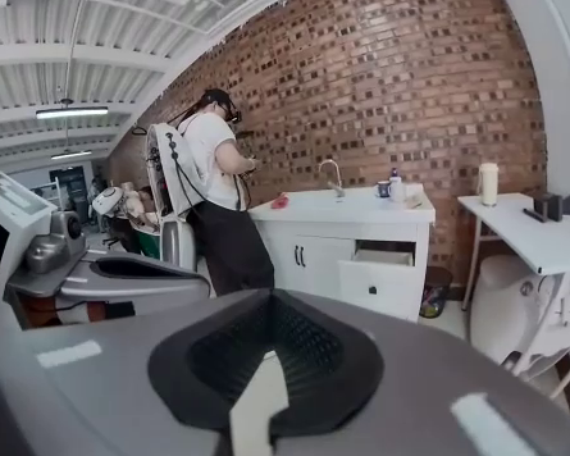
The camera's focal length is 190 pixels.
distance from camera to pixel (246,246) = 97 cm
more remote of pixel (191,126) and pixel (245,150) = pixel (245,150)
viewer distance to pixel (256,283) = 104 cm
